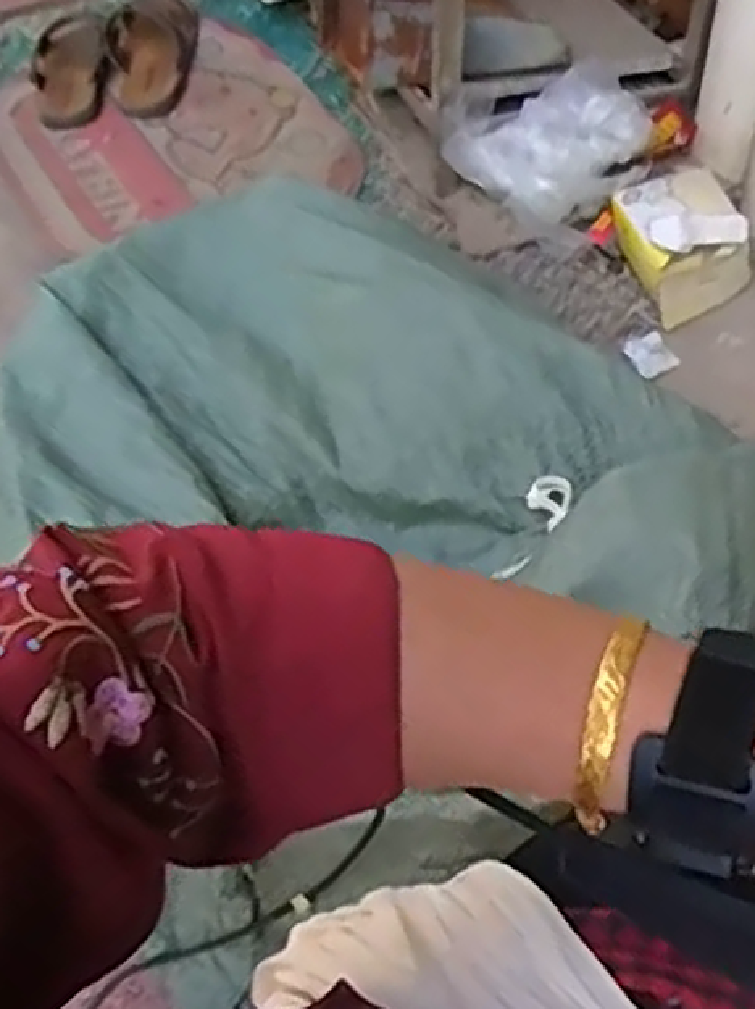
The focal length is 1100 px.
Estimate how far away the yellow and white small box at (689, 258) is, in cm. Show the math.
Edge pixels: (652, 176), (720, 307)
Real size ~ 15.4 cm
Size in the image = sqrt((720 - 652)**2 + (307 - 176)**2) = 148 px
Distance from the camera = focal length * real size / size in the image = 1100 * 15.4 / 148 = 114.5 cm
